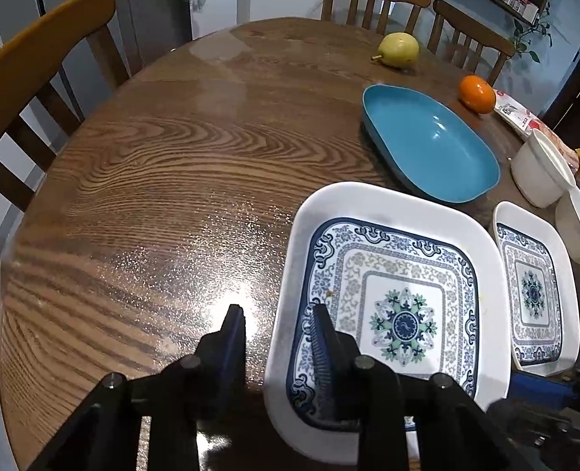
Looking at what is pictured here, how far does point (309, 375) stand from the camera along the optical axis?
113 mm

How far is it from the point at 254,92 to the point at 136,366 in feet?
0.78

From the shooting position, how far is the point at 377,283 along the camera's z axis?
14.0 cm

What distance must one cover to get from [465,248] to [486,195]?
0.292 feet

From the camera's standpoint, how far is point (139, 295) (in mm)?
123

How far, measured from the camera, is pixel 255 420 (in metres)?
0.10

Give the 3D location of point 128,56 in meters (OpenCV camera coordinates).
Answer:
(-0.578, -0.666, 0.657)

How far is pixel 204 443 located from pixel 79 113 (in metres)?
1.42

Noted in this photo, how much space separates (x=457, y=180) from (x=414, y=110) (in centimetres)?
8.3

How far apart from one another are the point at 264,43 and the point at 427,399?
0.40m

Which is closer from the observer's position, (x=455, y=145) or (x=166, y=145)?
(x=166, y=145)

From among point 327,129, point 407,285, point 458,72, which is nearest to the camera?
point 407,285

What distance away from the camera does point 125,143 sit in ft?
0.58

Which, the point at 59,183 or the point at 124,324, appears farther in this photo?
the point at 59,183

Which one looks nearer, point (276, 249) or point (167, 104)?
point (276, 249)

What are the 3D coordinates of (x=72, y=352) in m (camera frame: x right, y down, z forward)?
(-0.123, 0.065, 0.100)

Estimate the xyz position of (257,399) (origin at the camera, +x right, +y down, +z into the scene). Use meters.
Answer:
(-0.015, 0.077, 0.107)

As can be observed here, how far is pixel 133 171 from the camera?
0.16 meters

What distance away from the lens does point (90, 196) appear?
0.15m

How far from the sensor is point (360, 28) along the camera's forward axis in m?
0.40

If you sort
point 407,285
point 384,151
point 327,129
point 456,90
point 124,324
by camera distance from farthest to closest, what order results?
point 456,90, point 327,129, point 384,151, point 407,285, point 124,324

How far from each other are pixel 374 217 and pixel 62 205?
0.737 ft

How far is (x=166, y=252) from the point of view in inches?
5.40
